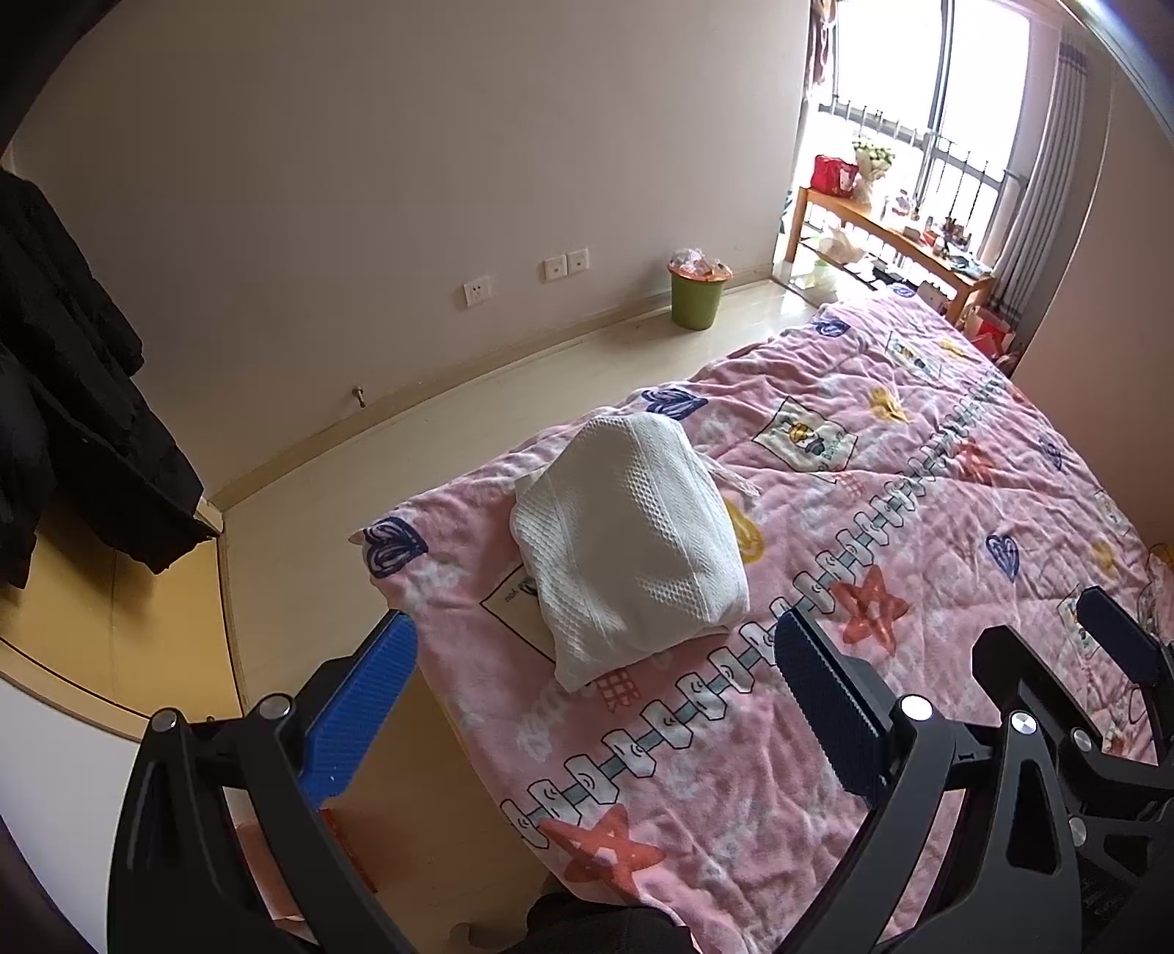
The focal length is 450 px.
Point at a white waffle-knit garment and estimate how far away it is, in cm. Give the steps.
Position in the image: (632, 544)
Edges: (530, 577), (722, 497)
Size in pixels = √((722 − 530)² + (577 − 497)²) = 208 px
Real size ≈ 29.8 cm
Distance from the camera = focal length × real size ÷ size in pixels = 450 × 29.8 ÷ 208 = 64.5 cm
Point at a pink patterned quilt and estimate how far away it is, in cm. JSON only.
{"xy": [916, 514], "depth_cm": 70.8}
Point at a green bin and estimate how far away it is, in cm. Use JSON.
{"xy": [695, 293], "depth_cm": 160.1}
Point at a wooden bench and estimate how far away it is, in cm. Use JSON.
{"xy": [891, 238], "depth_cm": 153.4}
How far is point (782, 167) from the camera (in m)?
1.55
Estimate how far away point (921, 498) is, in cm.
72.6
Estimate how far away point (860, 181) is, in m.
1.68
